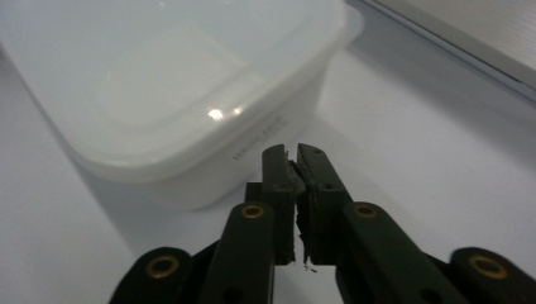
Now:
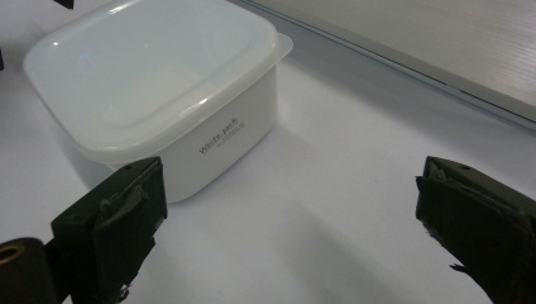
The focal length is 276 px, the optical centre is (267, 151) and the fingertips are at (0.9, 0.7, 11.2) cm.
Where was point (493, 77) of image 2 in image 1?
out of view
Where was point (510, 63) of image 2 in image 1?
out of view
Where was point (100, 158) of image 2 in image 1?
[104, 174]
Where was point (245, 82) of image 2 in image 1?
[303, 76]
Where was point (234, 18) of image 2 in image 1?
out of view
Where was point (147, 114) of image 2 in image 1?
[169, 115]
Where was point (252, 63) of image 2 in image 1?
[313, 49]
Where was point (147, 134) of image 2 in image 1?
[171, 147]
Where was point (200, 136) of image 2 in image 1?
[238, 141]
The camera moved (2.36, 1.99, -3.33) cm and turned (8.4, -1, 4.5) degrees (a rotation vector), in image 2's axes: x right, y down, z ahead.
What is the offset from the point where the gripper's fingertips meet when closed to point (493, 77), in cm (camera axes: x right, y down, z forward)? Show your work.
In image 1: out of view, so can't triangulate
Depth by eye ≈ 17.9 cm
Right of the camera = (x - centre x) × depth / focal length = (493 - 267) × 17.9 / 276 = 14.7 cm
Down from the camera = (y - centre y) × depth / focal length = (77 - 151) × 17.9 / 276 = -4.8 cm
From the fingertips = (right, down, depth) - fingertips = (14.7, -4.8, 17.9) - (0.9, 0.7, 11.2) = (13.8, -5.5, 6.7) cm
Between the fingers? no
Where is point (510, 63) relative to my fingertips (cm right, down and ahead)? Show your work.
In image 1: out of view, so can't triangulate
Depth by eye ≈ 18.5 cm
Right of the camera = (x - centre x) × depth / focal length = (510 - 267) × 18.5 / 276 = 16.3 cm
Down from the camera = (y - centre y) × depth / focal length = (63 - 151) × 18.5 / 276 = -5.9 cm
From the fingertips = (right, down, depth) - fingertips = (16.3, -5.9, 18.5) - (0.9, 0.7, 11.2) = (15.4, -6.6, 7.3) cm
Between the fingers? no
